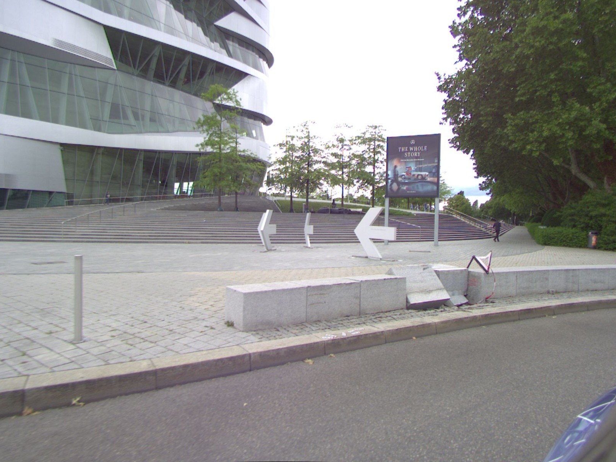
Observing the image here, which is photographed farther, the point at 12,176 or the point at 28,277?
the point at 12,176

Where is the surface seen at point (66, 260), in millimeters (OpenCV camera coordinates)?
(-7096, 847, 10779)

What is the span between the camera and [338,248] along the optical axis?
18.1 meters

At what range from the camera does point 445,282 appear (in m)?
7.39

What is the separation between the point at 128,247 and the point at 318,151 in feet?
91.1

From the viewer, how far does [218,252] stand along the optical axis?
48.8 ft

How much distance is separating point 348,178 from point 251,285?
39366 mm

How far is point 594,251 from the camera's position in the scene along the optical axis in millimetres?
19446

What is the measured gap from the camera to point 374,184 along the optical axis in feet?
150

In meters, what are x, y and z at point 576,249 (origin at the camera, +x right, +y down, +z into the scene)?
(14.08, 0.91, 21.14)

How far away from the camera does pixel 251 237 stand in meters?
24.0

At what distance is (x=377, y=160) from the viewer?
46412mm

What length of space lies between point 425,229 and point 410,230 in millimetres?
2832

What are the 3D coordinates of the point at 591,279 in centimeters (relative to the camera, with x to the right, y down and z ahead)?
(624, 104, 891)

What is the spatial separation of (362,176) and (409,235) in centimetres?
1495

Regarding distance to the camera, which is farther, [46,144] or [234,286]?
[46,144]

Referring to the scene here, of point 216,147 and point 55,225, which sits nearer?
point 55,225

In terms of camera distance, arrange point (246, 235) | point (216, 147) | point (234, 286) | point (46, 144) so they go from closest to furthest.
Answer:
1. point (234, 286)
2. point (246, 235)
3. point (216, 147)
4. point (46, 144)

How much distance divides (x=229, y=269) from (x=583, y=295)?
765 cm

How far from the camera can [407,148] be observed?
920 inches

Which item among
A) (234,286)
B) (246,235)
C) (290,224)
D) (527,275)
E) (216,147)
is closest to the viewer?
(234,286)

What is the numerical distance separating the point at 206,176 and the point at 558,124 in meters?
28.3

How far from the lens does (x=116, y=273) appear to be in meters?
8.57
